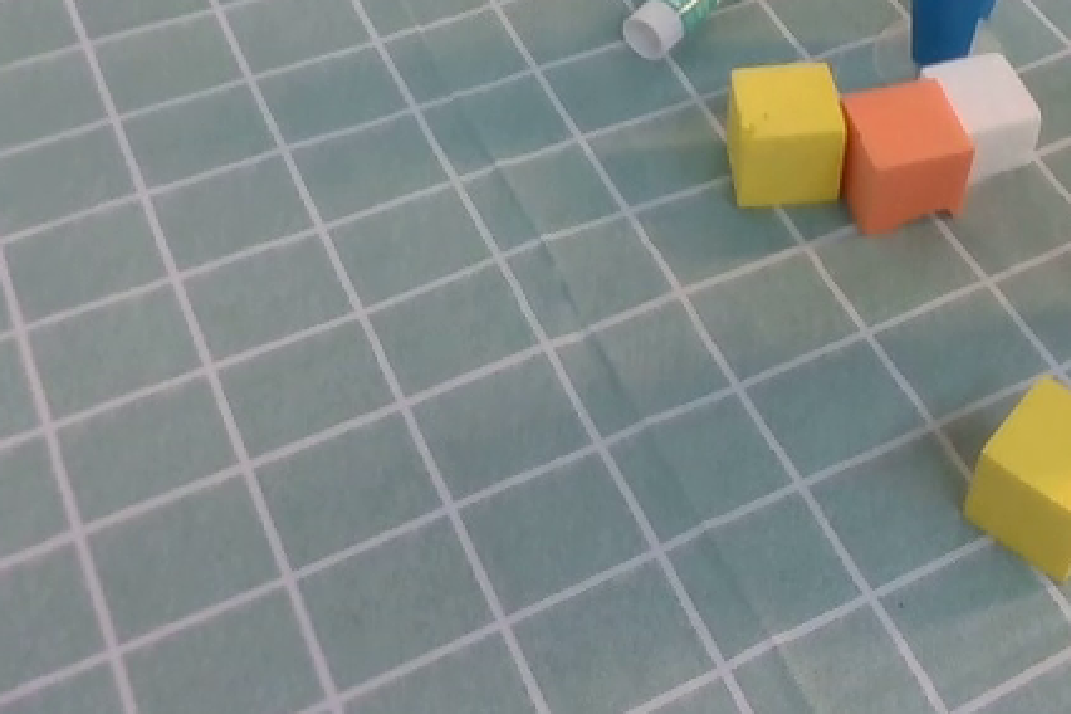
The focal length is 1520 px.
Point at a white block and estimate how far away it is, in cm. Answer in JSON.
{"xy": [989, 99], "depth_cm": 53.5}
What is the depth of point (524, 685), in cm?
41.6
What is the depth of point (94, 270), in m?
0.504
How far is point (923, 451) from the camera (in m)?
0.472
